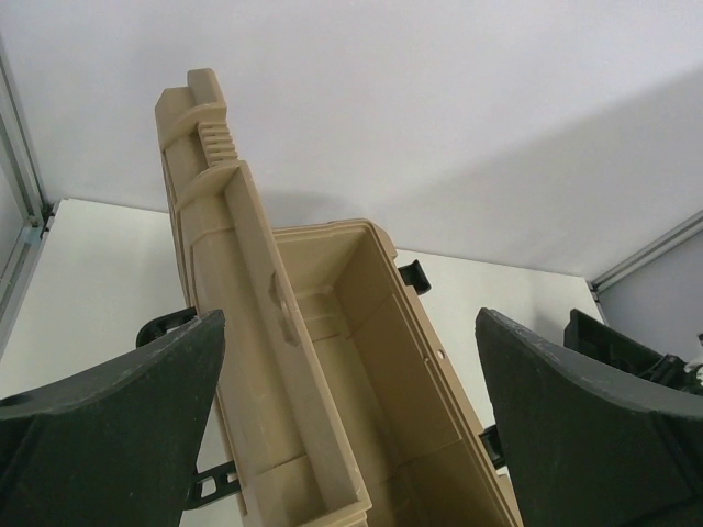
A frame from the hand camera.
Of the spot at (292,323) and the spot at (346,211), which lies nearer to the camera?

spot at (292,323)

Report the depth difference of the spot at (603,268) with respect to the spot at (633,166). Measure in inches. Just the number.

12.0

Is the spot at (107,221) nearer the camera than the spot at (431,236) is? (yes/no)

Yes

